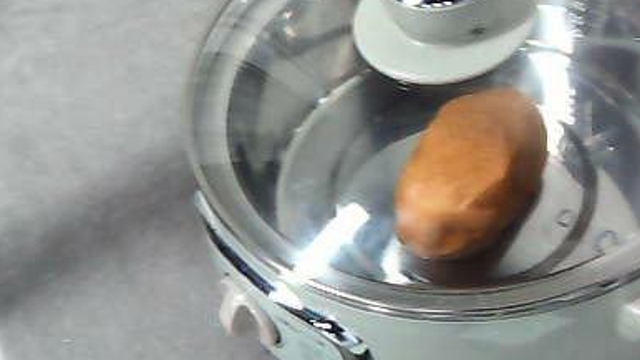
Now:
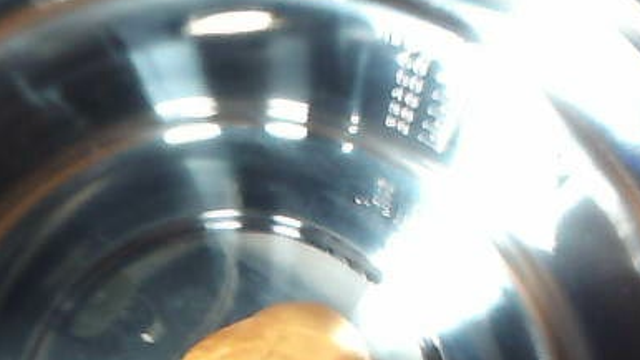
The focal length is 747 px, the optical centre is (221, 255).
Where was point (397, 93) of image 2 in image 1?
out of view
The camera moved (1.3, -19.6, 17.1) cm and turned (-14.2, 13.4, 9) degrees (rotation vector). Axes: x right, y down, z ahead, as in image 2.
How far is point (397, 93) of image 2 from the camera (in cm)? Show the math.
Match in image 1: out of view, so can't triangulate
Depth by eye ≈ 18.1 cm
